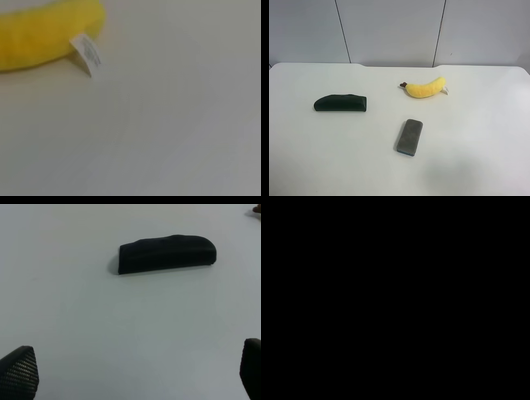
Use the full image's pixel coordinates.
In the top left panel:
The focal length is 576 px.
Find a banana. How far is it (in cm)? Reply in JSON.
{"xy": [9, 34], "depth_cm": 46.9}
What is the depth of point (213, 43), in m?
0.520
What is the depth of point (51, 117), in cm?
47.0
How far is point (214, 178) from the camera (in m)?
0.434
